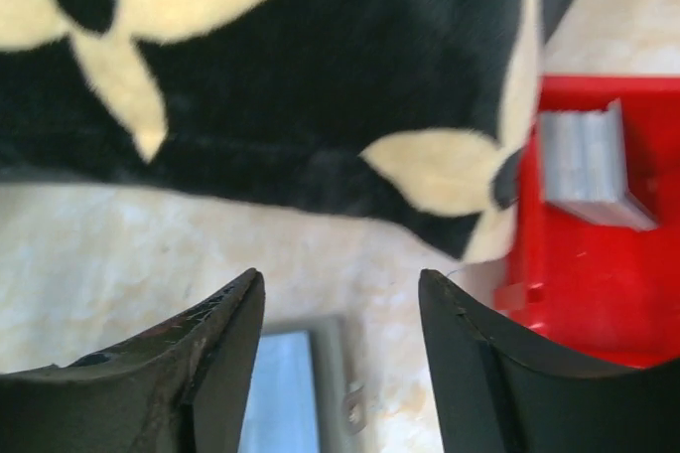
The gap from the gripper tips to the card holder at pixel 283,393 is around 6.0 in.
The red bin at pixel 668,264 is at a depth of 10.5 in.
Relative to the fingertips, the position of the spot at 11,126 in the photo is higher.
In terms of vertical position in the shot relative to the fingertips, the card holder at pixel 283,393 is further down.
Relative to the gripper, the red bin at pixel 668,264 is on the right.
